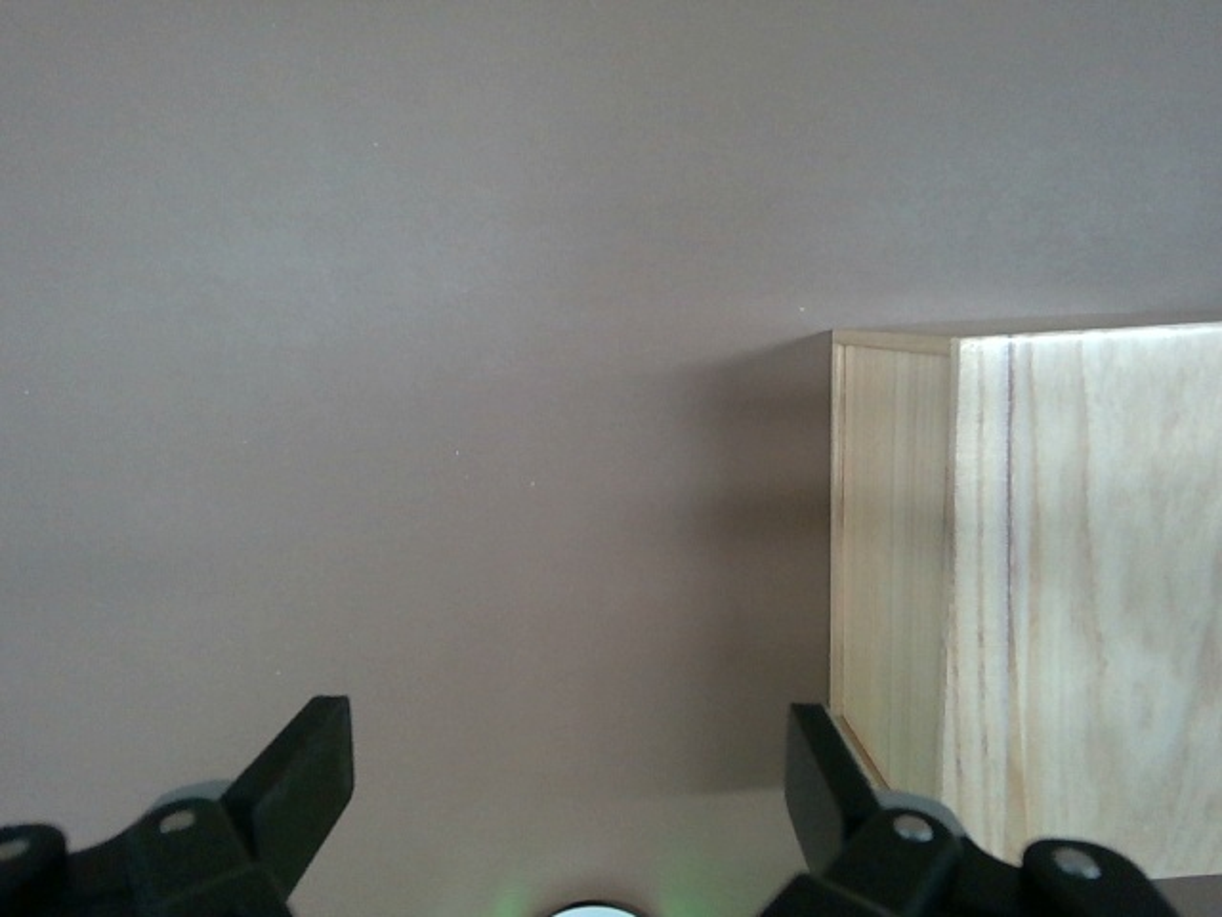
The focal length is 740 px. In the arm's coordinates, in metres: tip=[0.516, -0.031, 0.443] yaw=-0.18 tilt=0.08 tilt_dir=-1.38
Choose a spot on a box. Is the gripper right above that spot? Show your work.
Box: at (1030, 650)
Where the gripper would land: (589, 456)
Gap right in the image ≈ 0.254 m
Gap up in the image ≈ -0.090 m
Image right, in the arm's axes = (cos(yaw), sin(yaw)) = (cos(-0.18), sin(-0.18)) = (0.984, -0.179)
Image up, in the arm's axes = (-sin(yaw), cos(yaw)) = (0.179, 0.984)
Move = gap right × image right + gap up × image up = 0.254 × (0.984, -0.179) + (-0.090) × (0.179, 0.984) = (0.234, -0.134) m
Target = tip + move = (0.516, -0.031) + (0.234, -0.134) = (0.750, -0.165) m
Length of the move = √(0.234² + (-0.134)²) = 0.270 m
Lined up (within 0.02 m)? 0.270 ≥ 0.02, so no
